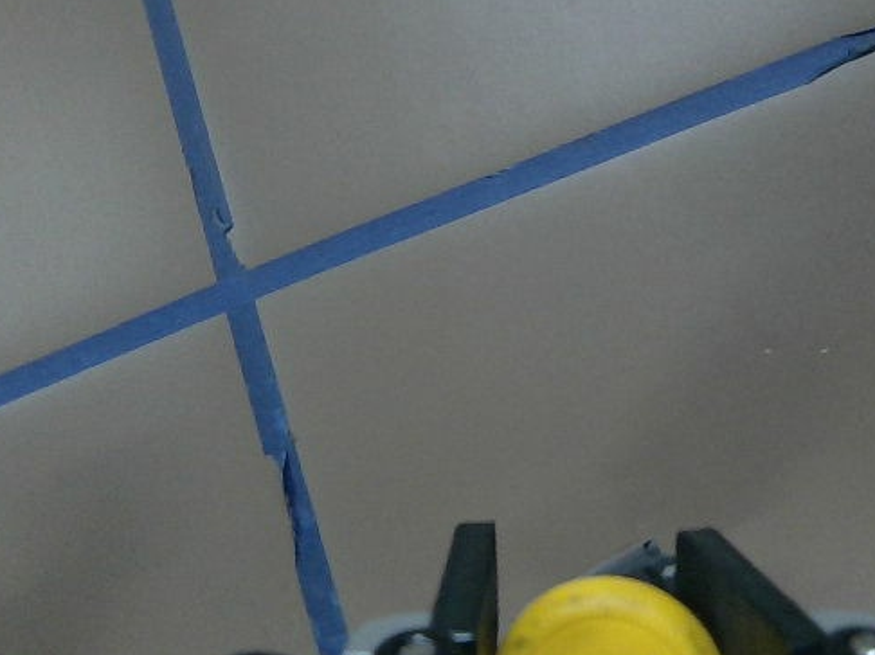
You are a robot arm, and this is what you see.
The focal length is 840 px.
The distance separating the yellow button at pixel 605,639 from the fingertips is 0.033 m.
